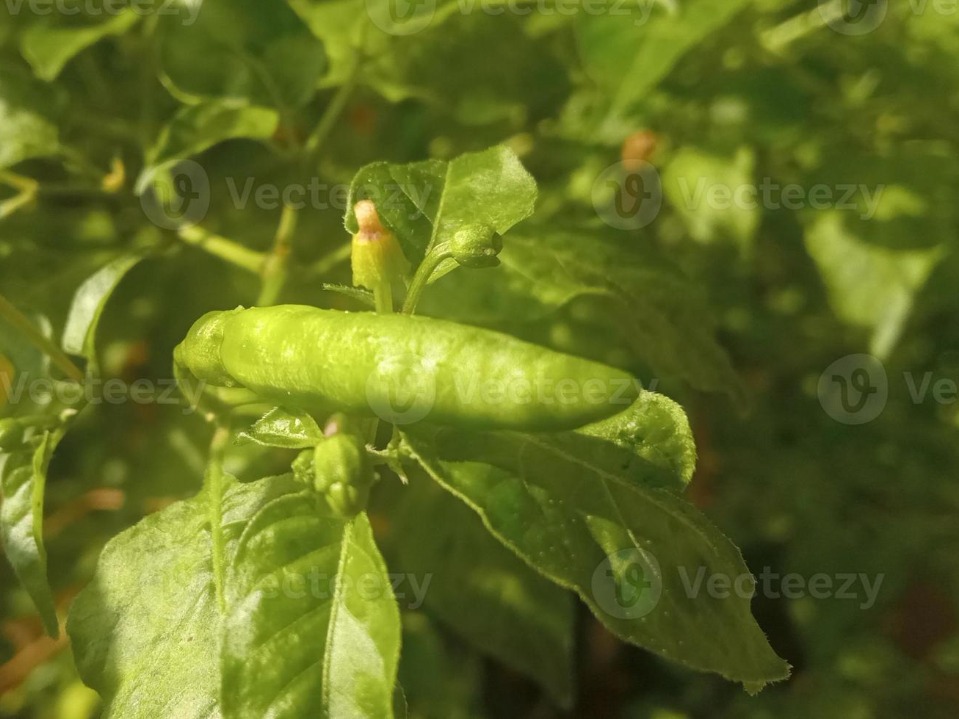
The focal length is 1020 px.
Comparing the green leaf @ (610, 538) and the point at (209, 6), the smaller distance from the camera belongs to the green leaf @ (610, 538).
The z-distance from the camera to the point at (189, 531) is 0.116 meters.
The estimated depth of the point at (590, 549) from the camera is 0.097 meters.
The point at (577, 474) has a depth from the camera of 0.103 meters.
